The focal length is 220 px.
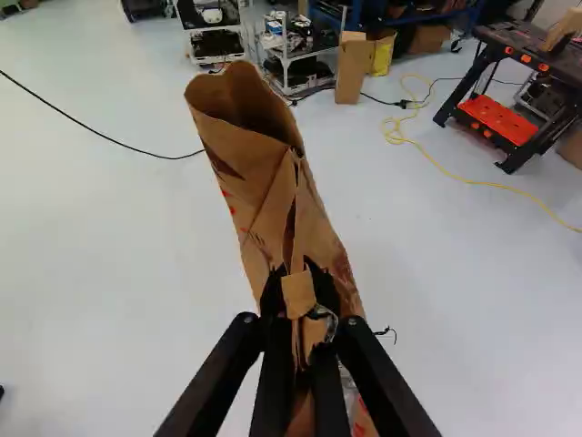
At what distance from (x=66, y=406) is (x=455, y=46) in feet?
14.406

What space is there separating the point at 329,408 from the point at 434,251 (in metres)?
1.306

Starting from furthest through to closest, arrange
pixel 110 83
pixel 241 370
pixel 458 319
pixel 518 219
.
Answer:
pixel 110 83
pixel 518 219
pixel 458 319
pixel 241 370

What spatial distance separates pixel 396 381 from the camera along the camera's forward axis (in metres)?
0.092

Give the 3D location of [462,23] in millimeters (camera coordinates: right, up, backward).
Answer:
(2144, 2686, -2716)

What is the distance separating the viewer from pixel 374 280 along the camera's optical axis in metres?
1.078

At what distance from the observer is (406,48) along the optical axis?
2.380 meters

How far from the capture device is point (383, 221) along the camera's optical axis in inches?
49.66

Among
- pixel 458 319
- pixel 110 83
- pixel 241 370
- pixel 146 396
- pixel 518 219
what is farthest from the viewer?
pixel 110 83

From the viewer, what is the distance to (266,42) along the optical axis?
1.755m

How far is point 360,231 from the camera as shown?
1.223 m

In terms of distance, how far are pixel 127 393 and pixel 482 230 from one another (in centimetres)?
190.3

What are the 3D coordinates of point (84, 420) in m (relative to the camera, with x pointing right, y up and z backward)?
(-0.815, -0.729, -0.762)

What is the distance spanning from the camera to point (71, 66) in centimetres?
219.8

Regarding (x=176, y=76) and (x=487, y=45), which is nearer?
(x=487, y=45)

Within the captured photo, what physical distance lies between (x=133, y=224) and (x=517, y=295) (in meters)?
2.081

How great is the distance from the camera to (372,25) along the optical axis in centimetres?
184.4

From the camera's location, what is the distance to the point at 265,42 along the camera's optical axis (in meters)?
1.760

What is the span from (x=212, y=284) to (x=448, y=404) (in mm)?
1120

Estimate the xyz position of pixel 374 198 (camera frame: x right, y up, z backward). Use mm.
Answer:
(470, 187, -1352)

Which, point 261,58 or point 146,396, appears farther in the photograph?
point 261,58

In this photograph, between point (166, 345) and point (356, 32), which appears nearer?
point (166, 345)

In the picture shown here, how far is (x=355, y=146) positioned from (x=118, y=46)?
3.089 meters
